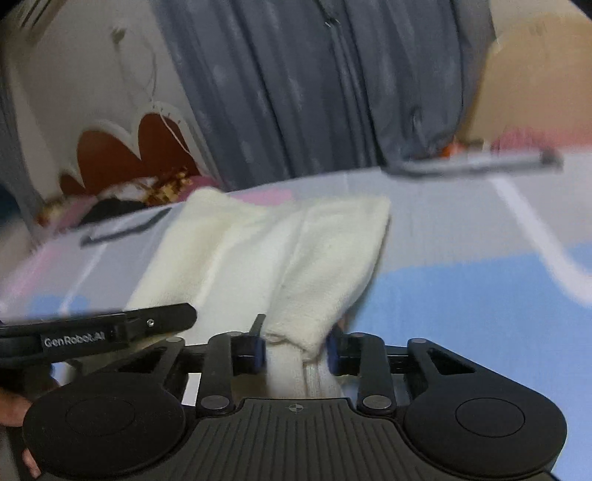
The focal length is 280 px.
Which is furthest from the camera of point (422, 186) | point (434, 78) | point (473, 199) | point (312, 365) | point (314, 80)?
point (314, 80)

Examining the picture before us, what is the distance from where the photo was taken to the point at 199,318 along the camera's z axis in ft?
0.602

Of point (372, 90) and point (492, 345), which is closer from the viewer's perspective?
point (492, 345)

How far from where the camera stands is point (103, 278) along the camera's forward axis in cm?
35.1

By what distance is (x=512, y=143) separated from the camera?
88.5 centimetres

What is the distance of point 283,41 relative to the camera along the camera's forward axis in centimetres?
84.9

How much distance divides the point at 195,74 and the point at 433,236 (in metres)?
1.213

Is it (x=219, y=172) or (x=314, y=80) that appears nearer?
(x=314, y=80)

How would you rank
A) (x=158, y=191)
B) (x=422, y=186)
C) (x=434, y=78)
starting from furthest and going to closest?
(x=158, y=191), (x=434, y=78), (x=422, y=186)

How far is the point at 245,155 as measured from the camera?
116.9 centimetres

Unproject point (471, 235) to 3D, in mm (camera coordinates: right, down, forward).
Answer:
(165, -21, 218)

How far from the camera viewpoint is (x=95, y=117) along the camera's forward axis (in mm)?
1191

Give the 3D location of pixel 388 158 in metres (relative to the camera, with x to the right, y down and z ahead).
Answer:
(0.386, -0.411, 1.041)

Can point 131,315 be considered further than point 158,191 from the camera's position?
No

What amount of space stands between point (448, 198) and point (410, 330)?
0.571 ft

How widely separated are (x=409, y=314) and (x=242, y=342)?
13.4 centimetres

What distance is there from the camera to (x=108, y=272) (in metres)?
0.361

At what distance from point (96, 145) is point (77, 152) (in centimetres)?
24.7

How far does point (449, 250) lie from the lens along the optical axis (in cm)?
21.4

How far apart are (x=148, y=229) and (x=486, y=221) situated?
0.487 meters

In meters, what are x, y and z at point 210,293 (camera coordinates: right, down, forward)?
(-0.063, 0.027, 0.197)

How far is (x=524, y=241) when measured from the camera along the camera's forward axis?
0.619 ft

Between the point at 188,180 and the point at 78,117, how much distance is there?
1.003m
